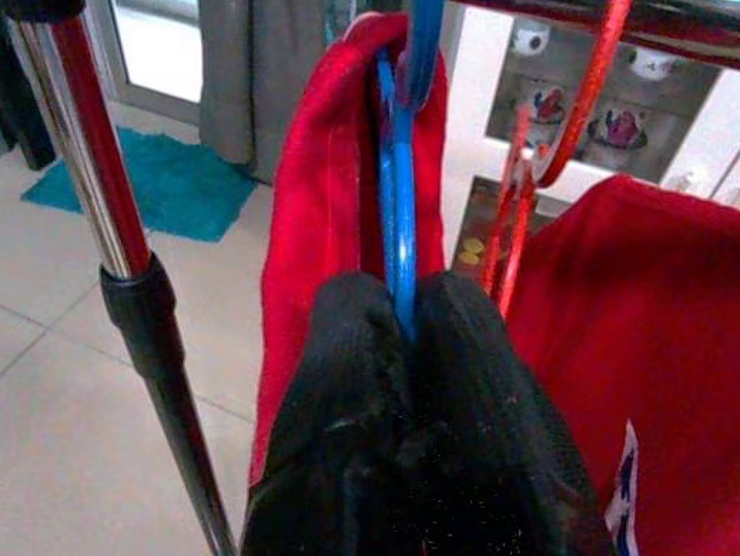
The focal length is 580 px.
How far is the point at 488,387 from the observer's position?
6.7 cm

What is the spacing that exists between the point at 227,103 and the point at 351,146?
1.124 meters

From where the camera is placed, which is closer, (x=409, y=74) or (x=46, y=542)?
(x=409, y=74)

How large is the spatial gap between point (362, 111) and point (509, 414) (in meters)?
0.085

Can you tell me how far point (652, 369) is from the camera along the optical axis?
24.7cm

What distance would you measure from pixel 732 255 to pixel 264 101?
1055 mm

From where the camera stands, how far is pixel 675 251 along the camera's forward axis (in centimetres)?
23.8

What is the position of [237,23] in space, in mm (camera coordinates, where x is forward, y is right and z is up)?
(1044, -248, 476)

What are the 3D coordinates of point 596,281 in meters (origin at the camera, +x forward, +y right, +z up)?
(0.276, 0.108, -0.001)

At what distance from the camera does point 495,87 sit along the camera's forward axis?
0.725 metres

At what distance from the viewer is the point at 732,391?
0.690ft

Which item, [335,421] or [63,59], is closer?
[335,421]

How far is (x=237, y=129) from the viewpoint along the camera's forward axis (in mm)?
1197

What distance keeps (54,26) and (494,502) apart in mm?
213

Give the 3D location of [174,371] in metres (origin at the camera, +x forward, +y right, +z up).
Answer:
(0.339, -0.115, -0.055)

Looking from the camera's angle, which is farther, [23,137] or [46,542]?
[23,137]

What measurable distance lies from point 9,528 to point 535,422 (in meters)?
1.027

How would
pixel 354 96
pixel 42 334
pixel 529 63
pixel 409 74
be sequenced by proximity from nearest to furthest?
pixel 409 74, pixel 354 96, pixel 529 63, pixel 42 334

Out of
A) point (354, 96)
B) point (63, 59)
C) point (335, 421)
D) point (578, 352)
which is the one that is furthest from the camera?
point (578, 352)

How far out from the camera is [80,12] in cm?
20.1

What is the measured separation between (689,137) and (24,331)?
1.144 meters

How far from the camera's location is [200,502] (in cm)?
46.0

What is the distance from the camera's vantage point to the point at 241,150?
4.054ft
